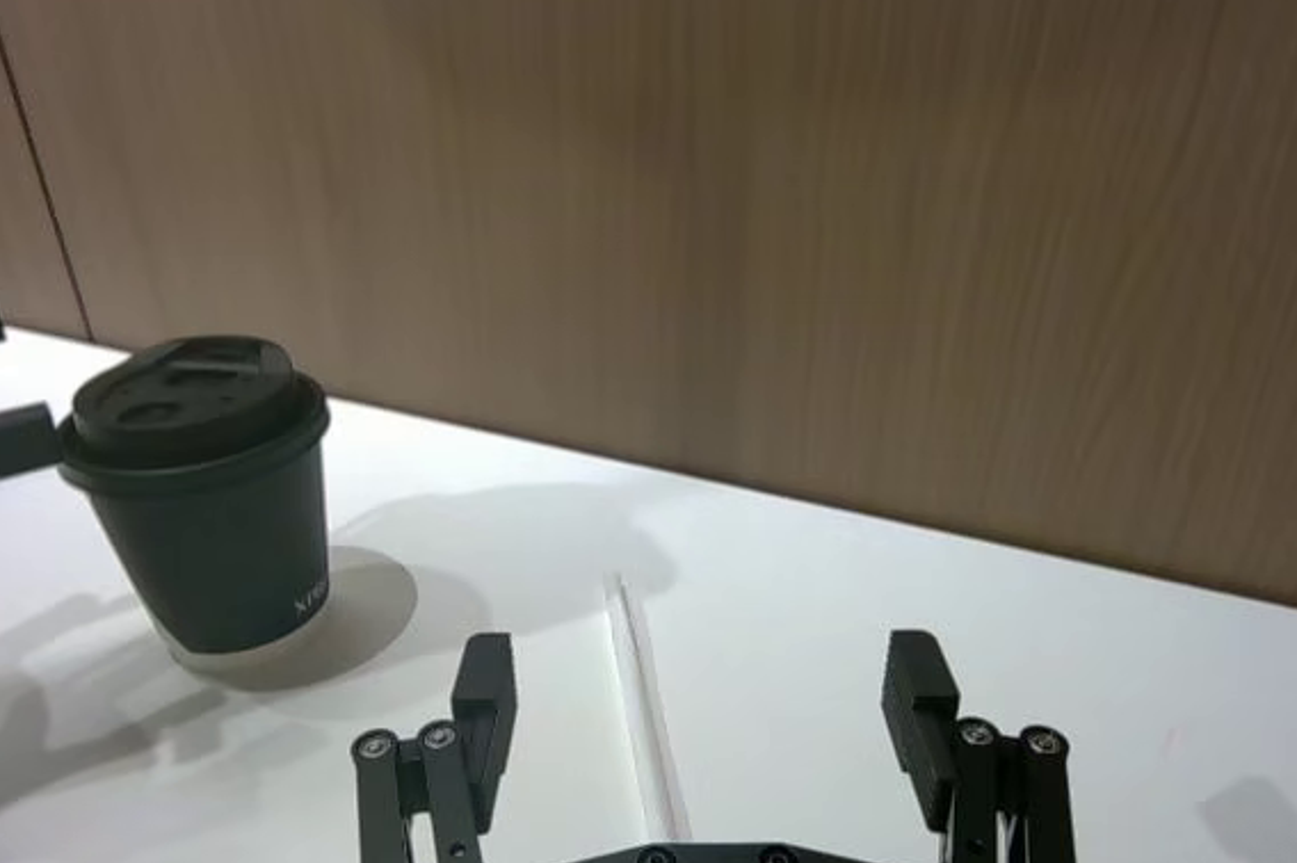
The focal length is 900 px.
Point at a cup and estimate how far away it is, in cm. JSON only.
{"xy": [190, 444], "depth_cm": 28.3}
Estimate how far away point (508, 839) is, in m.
0.28
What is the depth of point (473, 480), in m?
0.47
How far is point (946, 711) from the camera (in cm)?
15.8
